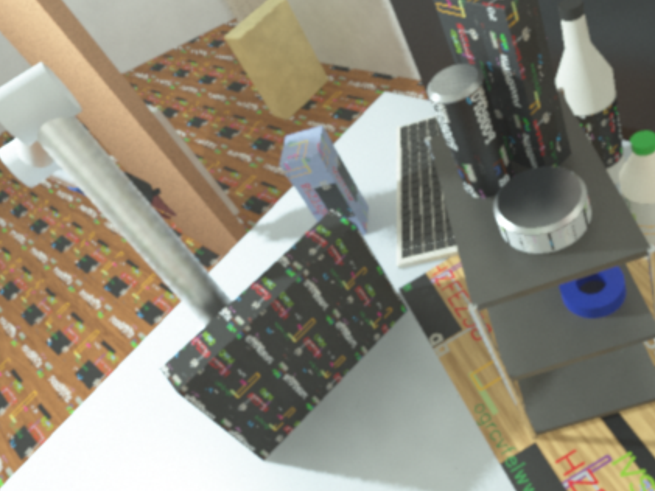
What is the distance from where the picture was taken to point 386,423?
83.5 centimetres

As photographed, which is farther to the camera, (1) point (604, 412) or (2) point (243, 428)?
(2) point (243, 428)

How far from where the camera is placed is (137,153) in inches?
73.15

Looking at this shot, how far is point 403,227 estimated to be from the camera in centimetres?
103.1

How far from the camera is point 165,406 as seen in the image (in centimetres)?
103.3

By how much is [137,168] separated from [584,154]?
166.9 cm

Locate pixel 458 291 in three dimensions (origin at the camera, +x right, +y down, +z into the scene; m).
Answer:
(0.196, 0.068, 0.919)

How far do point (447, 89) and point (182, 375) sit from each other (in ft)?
1.498

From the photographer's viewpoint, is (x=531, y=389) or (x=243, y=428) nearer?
(x=531, y=389)

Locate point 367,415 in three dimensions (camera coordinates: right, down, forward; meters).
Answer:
(0.057, 0.230, 0.856)

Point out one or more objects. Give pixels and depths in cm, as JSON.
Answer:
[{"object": "bottle", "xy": [652, 193], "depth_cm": 71.6}, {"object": "box", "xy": [322, 177], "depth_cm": 99.3}]

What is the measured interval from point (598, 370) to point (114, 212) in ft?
2.017

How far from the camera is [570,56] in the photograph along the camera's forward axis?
0.787 m

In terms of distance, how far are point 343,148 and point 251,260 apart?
0.302 m

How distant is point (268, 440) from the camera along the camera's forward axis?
873mm

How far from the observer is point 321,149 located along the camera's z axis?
973mm

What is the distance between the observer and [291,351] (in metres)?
0.832
